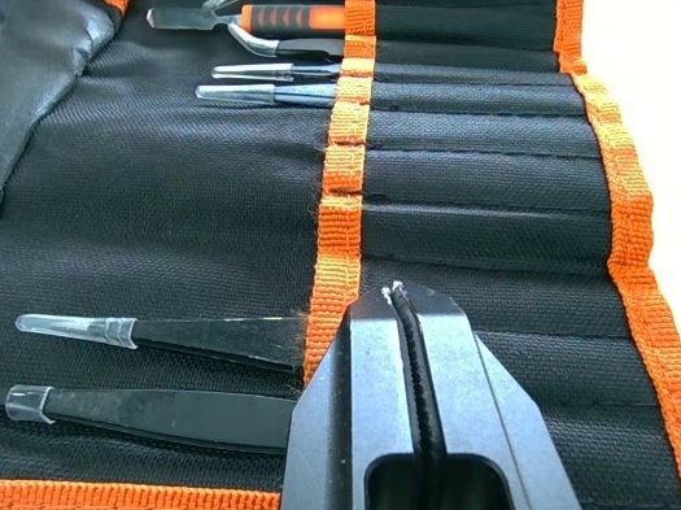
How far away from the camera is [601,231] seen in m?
0.118

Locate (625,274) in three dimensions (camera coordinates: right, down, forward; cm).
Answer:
(6.6, 0.4, 11.5)

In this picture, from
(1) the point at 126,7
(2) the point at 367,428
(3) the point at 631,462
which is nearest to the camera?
(2) the point at 367,428

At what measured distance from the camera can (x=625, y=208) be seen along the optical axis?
0.118m

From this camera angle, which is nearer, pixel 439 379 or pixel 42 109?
pixel 439 379

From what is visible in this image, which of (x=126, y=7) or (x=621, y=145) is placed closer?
(x=621, y=145)

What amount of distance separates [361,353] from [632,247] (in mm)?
81

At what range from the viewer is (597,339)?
0.343ft

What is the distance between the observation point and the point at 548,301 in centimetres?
11.1

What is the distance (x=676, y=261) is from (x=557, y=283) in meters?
0.032

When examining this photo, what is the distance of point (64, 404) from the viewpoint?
9.7cm

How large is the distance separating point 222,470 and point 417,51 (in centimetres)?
14.0

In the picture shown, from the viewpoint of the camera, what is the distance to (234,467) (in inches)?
3.67

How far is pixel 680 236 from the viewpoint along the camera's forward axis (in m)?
0.124

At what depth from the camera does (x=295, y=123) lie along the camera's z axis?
0.144 meters

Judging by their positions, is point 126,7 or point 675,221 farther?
point 126,7

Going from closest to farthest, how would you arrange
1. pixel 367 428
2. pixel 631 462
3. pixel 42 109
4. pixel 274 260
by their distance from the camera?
pixel 367 428, pixel 631 462, pixel 274 260, pixel 42 109

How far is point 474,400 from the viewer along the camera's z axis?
0.064 m

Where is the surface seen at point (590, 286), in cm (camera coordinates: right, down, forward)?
(5.7, 0.7, 11.4)

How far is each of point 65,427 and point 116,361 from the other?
1.5 cm

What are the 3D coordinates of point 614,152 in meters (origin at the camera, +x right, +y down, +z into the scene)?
(0.071, -0.026, 0.130)

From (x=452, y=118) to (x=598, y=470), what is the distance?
96 millimetres

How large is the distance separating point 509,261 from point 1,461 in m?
0.113
